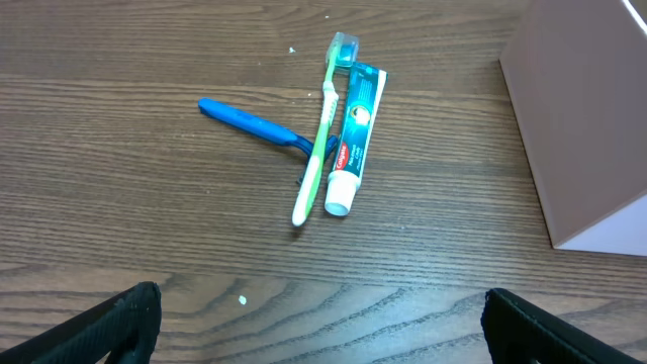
Prompt: The blue handle should sit in the middle of the final image. Trimming is not allowed, only adding canvas: which side, right or left?
Response: left

Prompt: If the two objects switched spots, which would shift right in the camera's view, the blue handle or the toothpaste tube?
Response: the blue handle

